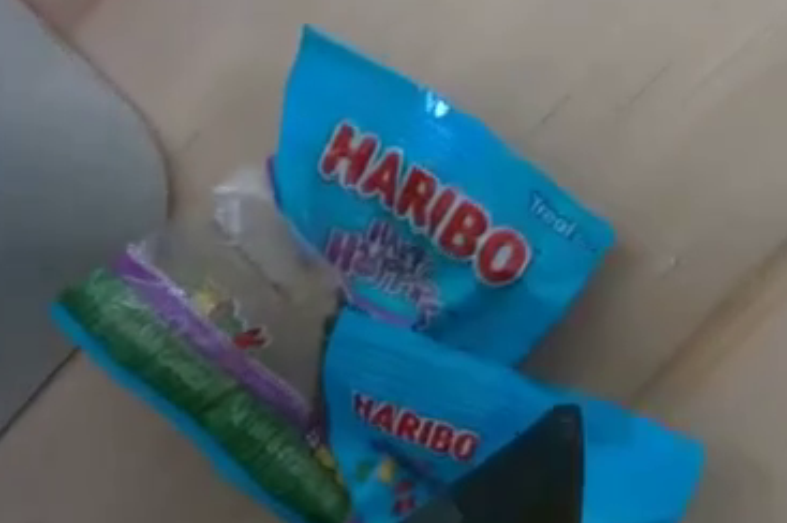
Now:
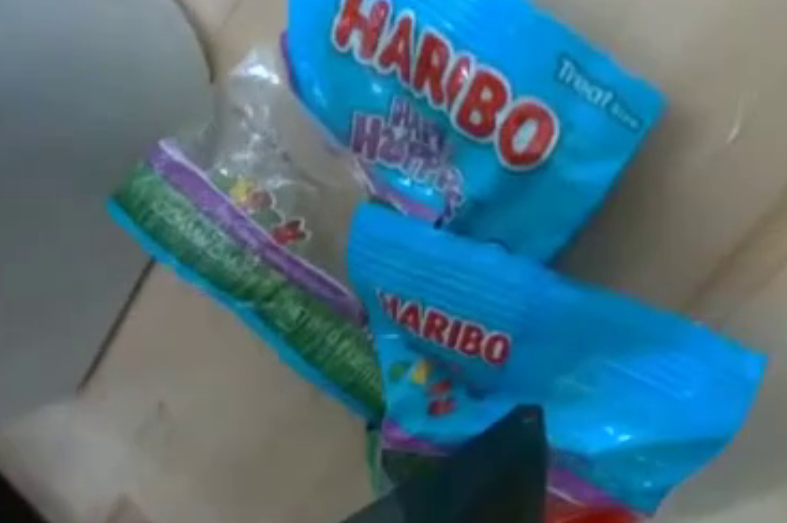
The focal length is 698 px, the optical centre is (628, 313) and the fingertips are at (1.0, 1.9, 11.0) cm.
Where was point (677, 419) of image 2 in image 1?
[632, 504]
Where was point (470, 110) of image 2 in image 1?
[453, 233]
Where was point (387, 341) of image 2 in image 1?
[349, 443]
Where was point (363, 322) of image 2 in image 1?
[311, 427]
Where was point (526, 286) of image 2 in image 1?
[497, 387]
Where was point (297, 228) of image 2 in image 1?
[257, 335]
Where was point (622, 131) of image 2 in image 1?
[581, 257]
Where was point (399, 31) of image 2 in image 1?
[386, 163]
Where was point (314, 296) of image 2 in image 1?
[263, 402]
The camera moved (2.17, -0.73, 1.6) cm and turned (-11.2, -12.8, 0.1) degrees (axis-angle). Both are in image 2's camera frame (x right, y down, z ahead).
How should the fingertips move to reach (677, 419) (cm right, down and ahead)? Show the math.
Match in image 1: (632, 504)
Lens distortion: small
With the camera's turn undone = (632, 504) rotated by (11.2, 12.8, -0.1) degrees = (789, 365)
Shift in x = 789 − 677 = 112 px
Pixels from centre = 789 − 628 = 161 px
Depth = (focal length × move right − pixels from centre × move ahead) / shift = (698 × 2.17 − 161 × 1.6) / 112 = (1514.66 − 257.6) / 112 = 1257.06 / 112 = 11.2 cm
Right of the camera = (x − centre x) × depth / focal length = (677 − 628) × 11.2 / 698 = 0.8 cm
Down from the camera = (y − centre y) × depth / focal length = (419 − 313) × 11.2 / 698 = 1.7 cm
Offset = (right, down, depth) − fingertips = (0.8, 1.7, 11.2) − (1.0, 1.9, 11.0) = (-0.2, -0.2, 0.2) cm
Would the fingertips close on that exact spot? yes
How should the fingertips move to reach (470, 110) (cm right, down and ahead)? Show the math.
Match in image 1: (453, 233)
Lens distortion: small
With the camera's turn undone = (453, 233) rotated by (11.2, 12.8, -0.1) degrees = (609, 94)
Shift in x = 609 − 470 = 139 px
Pixels from centre = 609 − 628 = -19 px
Depth = (focal length × move right − pixels from centre × move ahead) / shift = (698 × 2.17 − (-19) × 1.6) / 139 = (1514.66 − (-30.4)) / 139 = 1545.06 / 139 = 11.1 cm
Right of the camera = (x − centre x) × depth / focal length = (470 − 628) × 11.1 / 698 = -2.5 cm
Down from the camera = (y − centre y) × depth / focal length = (110 − 313) × 11.1 / 698 = -3.2 cm
Offset = (right, down, depth) − fingertips = (-2.5, -3.2, 11.1) − (1.0, 1.9, 11.0) = (-3.5, -5.1, 0.1) cm
Would the fingertips close on that exact spot? no
